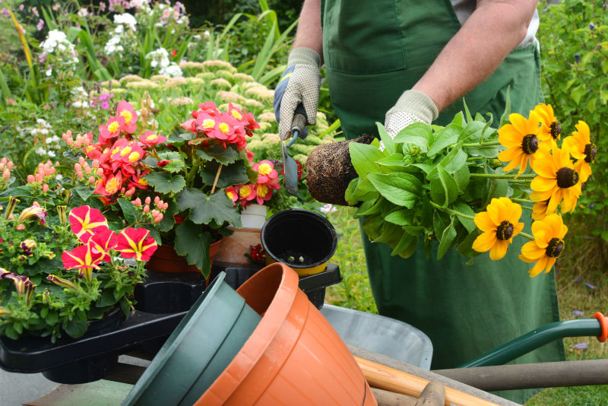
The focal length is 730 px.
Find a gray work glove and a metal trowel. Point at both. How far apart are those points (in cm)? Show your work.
Gray work glove: at (298, 89), depth ≈ 132.9 cm
Metal trowel: at (289, 143), depth ≈ 122.6 cm
Gap in the image plane ≈ 10.8 cm
Depth gap = 132.9 - 122.6 = 10.3 cm
Total distance = √(gap in the image plane² + depth gap²) = √(10.8² + 10.3²) = 14.9 cm
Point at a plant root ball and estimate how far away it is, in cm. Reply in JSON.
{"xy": [331, 170], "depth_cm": 102.9}
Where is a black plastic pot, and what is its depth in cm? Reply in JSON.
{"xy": [299, 239], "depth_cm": 121.7}
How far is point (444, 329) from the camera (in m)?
1.383
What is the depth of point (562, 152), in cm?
82.8
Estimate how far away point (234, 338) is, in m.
0.795
